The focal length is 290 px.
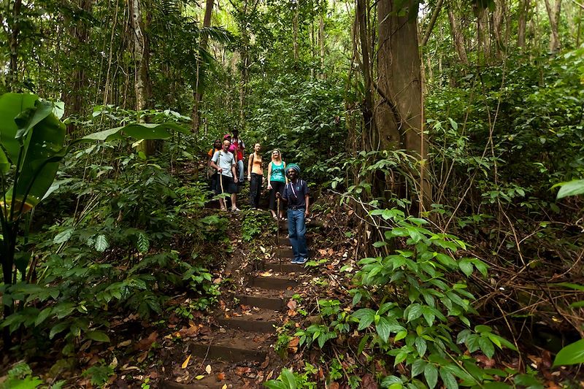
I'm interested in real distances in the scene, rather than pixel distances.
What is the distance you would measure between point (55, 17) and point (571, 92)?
837 centimetres

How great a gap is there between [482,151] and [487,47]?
96.4 inches

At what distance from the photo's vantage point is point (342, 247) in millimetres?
4516

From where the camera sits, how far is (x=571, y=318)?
88.7 inches

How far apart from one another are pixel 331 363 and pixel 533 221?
9.85 feet

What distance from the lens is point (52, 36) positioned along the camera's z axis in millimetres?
5609

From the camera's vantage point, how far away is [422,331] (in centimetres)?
190

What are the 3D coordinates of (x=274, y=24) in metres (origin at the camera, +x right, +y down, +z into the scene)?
(-0.63, -6.03, 10.15)

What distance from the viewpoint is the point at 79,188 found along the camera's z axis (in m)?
3.70

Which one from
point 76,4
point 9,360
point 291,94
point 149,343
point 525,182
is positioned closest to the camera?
point 9,360

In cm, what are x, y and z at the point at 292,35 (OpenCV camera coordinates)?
(1, -529, 952)

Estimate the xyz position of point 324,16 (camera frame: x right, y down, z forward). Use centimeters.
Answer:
(118, -647, 1040)

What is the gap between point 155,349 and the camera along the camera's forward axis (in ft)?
9.86

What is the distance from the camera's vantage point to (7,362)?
232cm

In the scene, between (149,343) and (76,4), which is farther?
(76,4)

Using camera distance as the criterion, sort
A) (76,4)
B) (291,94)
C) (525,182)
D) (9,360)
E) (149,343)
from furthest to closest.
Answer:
(291,94)
(76,4)
(525,182)
(149,343)
(9,360)

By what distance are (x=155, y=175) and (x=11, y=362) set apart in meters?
1.97

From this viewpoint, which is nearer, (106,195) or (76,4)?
(106,195)

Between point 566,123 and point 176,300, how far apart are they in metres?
5.50

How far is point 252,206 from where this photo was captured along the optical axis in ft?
20.2

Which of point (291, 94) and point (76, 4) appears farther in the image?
point (291, 94)

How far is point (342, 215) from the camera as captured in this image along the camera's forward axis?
5082 mm

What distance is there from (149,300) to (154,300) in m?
0.05
